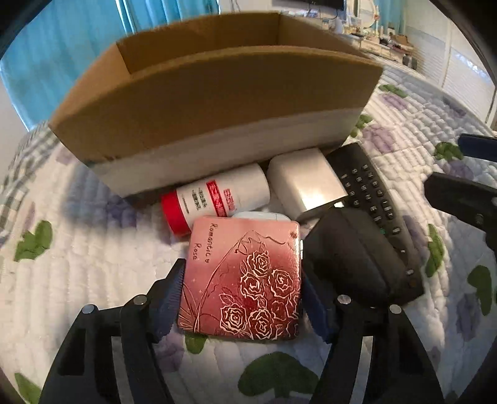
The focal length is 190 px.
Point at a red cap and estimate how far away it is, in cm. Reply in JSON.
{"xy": [171, 208], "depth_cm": 12.2}
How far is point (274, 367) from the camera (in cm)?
8.0
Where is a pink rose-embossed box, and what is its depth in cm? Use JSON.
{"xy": [242, 271], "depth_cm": 10.0}
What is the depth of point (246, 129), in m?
0.106
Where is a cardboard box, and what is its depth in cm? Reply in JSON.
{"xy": [185, 101], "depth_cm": 7.8}
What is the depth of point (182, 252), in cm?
13.1
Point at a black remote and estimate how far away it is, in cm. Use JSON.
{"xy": [353, 166], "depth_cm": 14.4}
